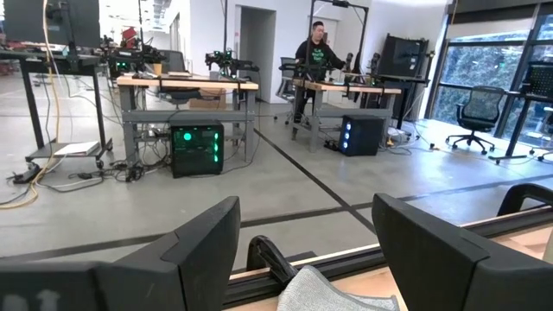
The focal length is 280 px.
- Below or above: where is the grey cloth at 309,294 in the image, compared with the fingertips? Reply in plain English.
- In the image, the grey cloth at 309,294 is below the fingertips.
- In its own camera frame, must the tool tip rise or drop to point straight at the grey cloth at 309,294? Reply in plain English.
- Down.
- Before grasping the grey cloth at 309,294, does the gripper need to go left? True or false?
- false
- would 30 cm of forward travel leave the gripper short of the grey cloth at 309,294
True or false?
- false
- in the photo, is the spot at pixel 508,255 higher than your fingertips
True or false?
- False.
